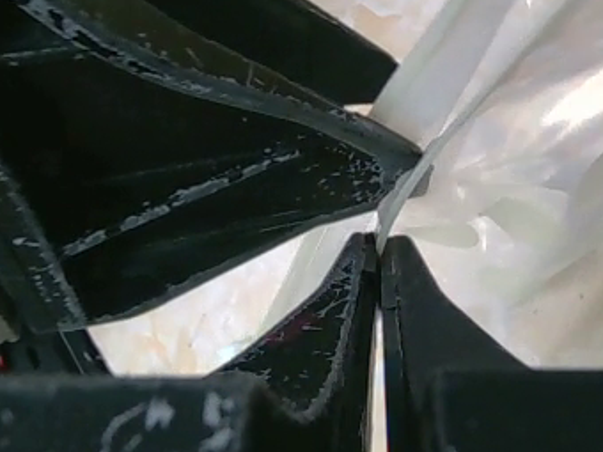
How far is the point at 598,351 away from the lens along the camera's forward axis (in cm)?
28.3

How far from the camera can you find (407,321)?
0.311ft

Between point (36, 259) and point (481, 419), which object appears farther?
point (36, 259)

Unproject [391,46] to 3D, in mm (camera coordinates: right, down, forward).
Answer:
(47, -94, 358)

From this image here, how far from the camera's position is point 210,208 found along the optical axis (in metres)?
0.147

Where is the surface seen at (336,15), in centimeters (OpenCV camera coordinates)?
(1.9, -11.8, 38.0)

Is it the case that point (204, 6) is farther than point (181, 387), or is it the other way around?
point (204, 6)

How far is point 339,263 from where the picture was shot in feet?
0.409

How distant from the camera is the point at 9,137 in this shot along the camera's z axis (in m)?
0.116

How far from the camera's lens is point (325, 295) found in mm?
107

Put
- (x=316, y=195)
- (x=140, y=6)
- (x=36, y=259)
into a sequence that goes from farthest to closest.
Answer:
(x=316, y=195) → (x=36, y=259) → (x=140, y=6)

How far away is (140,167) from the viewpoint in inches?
5.36

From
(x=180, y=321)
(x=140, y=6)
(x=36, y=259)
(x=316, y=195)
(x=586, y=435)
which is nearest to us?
(x=586, y=435)

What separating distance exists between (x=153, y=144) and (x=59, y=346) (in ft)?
1.115

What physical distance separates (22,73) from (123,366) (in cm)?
32.9

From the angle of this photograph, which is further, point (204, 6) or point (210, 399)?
point (204, 6)

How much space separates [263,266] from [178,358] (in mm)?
72

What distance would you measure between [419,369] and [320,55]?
105 mm

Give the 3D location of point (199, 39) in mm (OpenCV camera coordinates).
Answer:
(-17, -31, 116)

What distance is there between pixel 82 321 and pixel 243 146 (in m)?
0.048

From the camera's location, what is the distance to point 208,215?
149 mm

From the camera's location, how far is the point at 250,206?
0.149m

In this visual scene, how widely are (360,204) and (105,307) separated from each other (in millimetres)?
57
